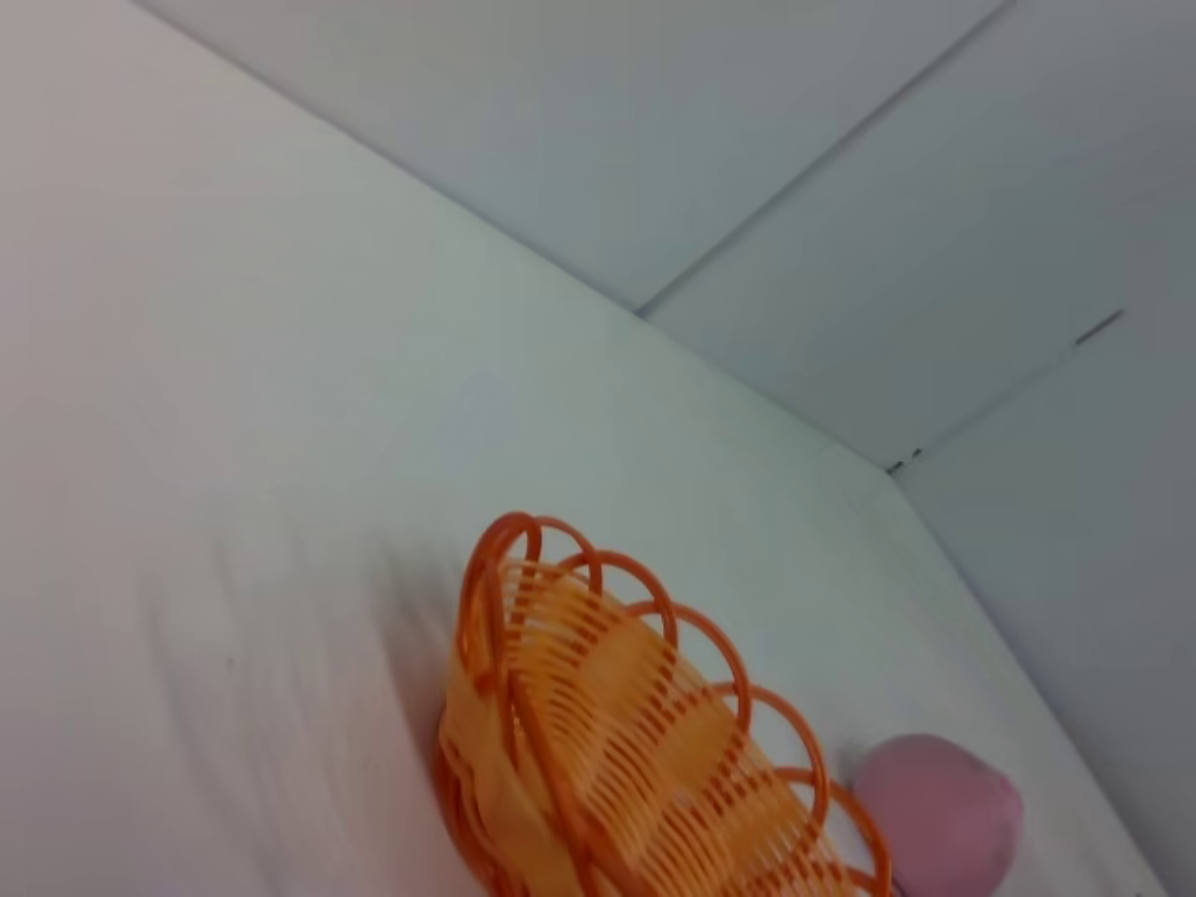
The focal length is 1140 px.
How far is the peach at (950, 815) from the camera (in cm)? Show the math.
Physical span ~ 5.2 cm
Edges: (871, 815), (1023, 815)
Span in the image = 1023 - 871 = 152 px
Distance from the camera = focal length * physical span / span in the image = 1140 * 5.2 / 152 = 39.0 cm
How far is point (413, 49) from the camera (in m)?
0.42
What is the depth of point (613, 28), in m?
0.44
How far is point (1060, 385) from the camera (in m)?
0.83
